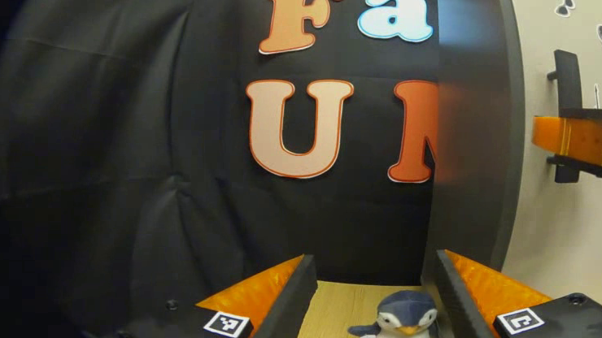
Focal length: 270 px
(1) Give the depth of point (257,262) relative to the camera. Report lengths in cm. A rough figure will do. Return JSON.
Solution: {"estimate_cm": 86}
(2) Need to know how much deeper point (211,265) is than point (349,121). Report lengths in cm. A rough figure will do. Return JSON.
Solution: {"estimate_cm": 24}
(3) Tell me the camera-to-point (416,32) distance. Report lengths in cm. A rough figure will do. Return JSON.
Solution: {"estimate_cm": 58}
